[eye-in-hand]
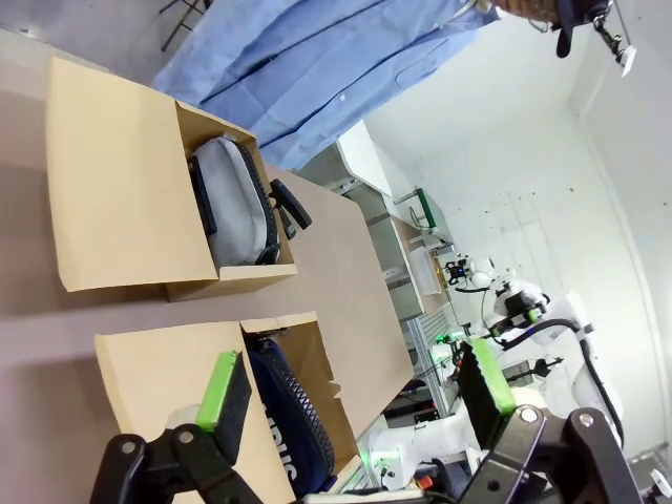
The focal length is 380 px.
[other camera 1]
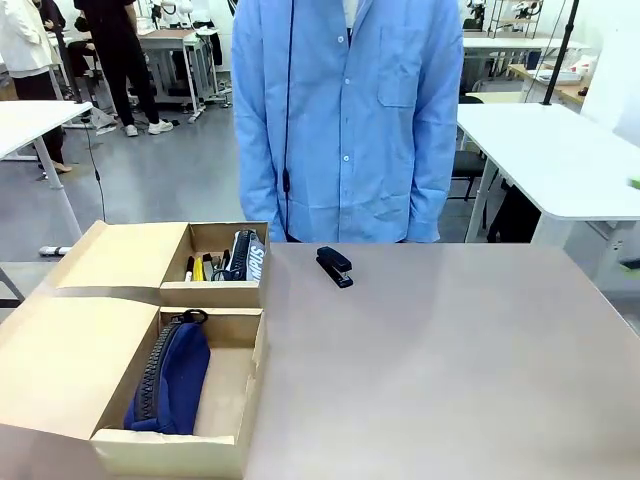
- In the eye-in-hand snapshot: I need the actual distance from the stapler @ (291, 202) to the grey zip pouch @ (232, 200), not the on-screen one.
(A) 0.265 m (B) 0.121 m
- (A)
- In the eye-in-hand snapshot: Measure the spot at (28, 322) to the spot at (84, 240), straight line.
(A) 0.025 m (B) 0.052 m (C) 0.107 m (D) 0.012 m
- (C)
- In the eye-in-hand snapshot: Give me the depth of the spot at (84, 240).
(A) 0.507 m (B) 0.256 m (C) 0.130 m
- (B)
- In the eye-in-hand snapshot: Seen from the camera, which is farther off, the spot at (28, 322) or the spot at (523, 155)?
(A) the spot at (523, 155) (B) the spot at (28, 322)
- (A)
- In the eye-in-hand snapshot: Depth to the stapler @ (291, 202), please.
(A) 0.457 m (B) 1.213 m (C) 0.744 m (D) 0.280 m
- (C)
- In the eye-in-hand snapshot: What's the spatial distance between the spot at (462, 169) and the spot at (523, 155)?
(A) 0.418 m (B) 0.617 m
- (B)
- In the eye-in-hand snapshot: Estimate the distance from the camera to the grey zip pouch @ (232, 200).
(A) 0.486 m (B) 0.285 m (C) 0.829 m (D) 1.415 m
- (A)
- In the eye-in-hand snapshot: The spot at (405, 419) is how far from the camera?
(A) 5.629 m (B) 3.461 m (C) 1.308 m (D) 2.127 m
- (D)
